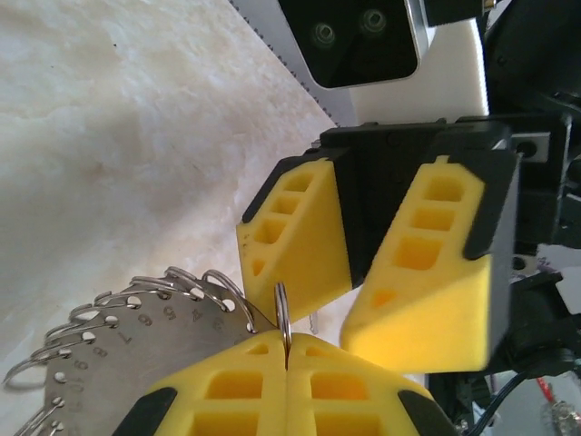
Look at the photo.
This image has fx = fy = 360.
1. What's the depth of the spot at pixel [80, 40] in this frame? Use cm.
28.2 centimeters.
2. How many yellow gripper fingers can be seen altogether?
There are four yellow gripper fingers in view.
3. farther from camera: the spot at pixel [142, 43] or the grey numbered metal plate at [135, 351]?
The spot at pixel [142, 43].
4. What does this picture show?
Yellow robot gripper fingers are working around a metal ring beside a numbered grey metal plate that has rings through the holes along its edge, with another yellow-fingered gripper close by.
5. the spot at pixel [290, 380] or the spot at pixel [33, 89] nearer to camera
The spot at pixel [290, 380].
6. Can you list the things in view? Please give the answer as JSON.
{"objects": ["yellow gripper fingers", "grey numbered metal plate", "metal rings", "black and white robot arm parts", "pale mottled surface", "dark cable"]}
